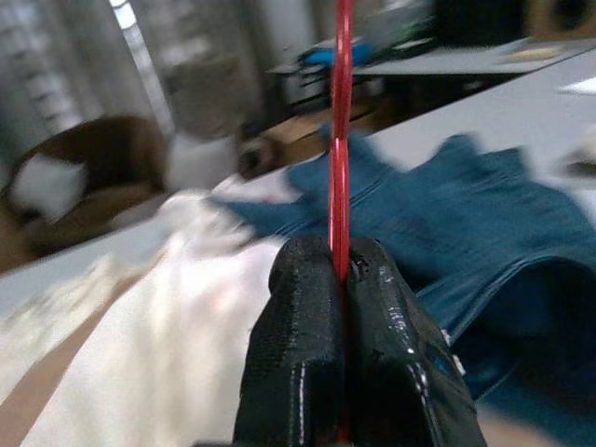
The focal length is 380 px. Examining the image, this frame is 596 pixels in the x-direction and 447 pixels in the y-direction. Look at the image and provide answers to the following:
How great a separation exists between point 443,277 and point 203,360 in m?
0.134

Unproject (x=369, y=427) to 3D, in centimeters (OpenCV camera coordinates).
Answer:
(1.1, 3.3, 6.2)

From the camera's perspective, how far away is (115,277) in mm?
392

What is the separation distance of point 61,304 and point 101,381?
9.33 inches

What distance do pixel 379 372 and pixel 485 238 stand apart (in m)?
0.253

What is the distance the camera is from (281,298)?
6.8cm

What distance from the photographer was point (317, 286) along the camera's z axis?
6.9cm

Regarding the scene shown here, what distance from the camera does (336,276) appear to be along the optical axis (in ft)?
0.246

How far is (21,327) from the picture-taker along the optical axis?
0.341 meters

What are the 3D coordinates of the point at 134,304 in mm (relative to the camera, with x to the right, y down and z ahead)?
(-95, 46, 213)

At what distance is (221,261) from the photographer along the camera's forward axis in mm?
233

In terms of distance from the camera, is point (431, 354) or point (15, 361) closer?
point (431, 354)

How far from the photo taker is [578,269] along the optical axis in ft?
0.521

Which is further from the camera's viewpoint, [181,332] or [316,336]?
[181,332]

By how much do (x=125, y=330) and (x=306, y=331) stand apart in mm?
168

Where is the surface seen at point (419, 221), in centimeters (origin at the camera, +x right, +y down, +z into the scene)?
(8.1, -0.2, 26.5)

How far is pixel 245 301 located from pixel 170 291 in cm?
4.6

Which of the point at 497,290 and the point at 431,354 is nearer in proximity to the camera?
the point at 431,354

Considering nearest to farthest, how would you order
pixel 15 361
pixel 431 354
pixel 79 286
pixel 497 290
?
pixel 431 354, pixel 497 290, pixel 15 361, pixel 79 286

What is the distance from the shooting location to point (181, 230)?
0.440 m

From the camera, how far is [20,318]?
363mm

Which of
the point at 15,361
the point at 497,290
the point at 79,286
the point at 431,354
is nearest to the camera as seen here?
the point at 431,354

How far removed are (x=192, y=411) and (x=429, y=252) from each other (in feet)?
0.523
